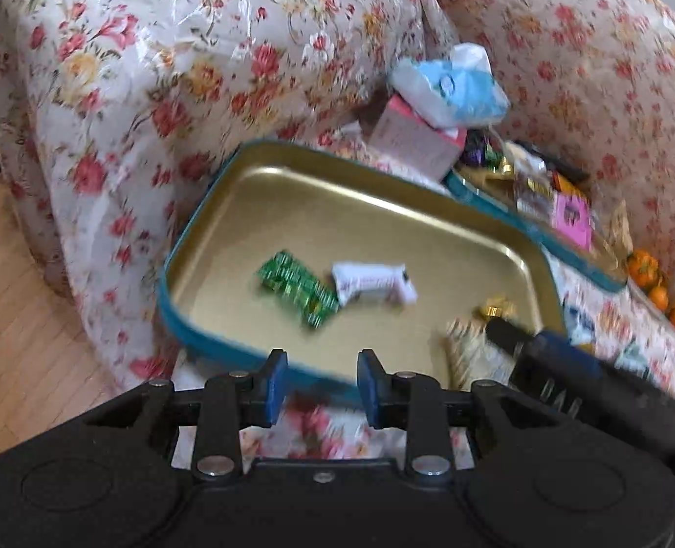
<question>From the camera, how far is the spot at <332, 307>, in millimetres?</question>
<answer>239 millimeters.</answer>
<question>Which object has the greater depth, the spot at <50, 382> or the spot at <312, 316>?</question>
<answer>The spot at <50, 382>.</answer>
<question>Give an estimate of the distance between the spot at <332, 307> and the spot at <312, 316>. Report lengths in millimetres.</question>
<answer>16 millimeters.</answer>
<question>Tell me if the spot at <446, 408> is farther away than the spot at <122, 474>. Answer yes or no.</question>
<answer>Yes.</answer>
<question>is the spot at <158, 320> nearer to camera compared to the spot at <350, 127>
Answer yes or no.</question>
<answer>Yes.</answer>
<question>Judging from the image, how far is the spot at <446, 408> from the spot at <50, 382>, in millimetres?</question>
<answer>878 millimeters.</answer>
